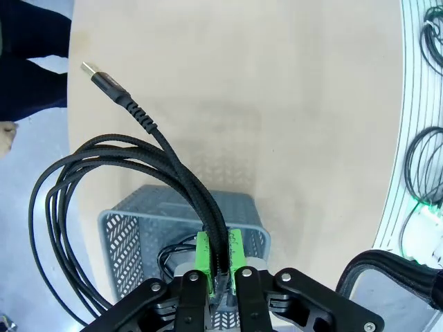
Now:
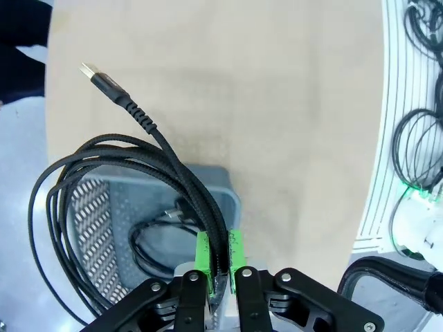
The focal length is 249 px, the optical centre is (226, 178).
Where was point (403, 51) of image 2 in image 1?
[419, 70]
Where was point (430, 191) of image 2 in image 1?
[439, 206]
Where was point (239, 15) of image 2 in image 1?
[265, 46]
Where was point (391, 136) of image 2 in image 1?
[404, 155]
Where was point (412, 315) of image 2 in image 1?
[419, 318]
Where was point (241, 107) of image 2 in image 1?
[268, 139]
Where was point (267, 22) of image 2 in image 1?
[293, 53]
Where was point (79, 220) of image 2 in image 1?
[113, 248]
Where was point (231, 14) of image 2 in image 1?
[258, 45]
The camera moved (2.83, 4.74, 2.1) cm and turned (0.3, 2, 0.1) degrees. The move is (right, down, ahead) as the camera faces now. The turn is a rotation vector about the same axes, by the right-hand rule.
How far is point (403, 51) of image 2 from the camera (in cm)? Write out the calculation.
In image 1: (419, 70)
Lens distortion: too large to triangulate
Depth: about 45.8 cm
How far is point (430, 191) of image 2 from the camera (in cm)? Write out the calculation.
In image 1: (439, 206)
Lens distortion: too large to triangulate
Depth: about 53.9 cm
